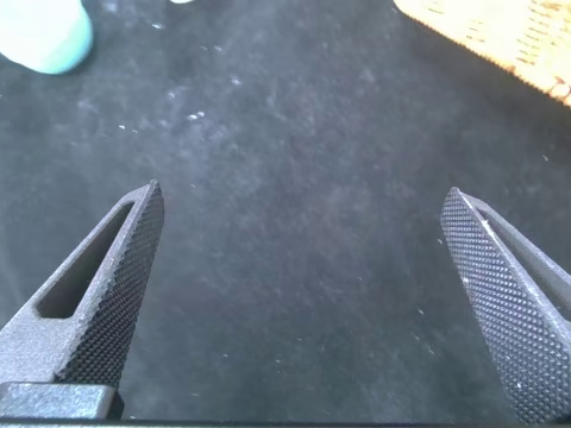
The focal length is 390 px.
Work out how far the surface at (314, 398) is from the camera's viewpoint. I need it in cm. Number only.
20.0
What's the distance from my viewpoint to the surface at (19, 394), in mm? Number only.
65
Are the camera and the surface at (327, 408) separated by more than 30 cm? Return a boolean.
False
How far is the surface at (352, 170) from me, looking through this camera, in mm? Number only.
230
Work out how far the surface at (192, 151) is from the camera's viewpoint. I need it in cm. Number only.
26.2
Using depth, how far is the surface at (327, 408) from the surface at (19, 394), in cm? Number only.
16.3
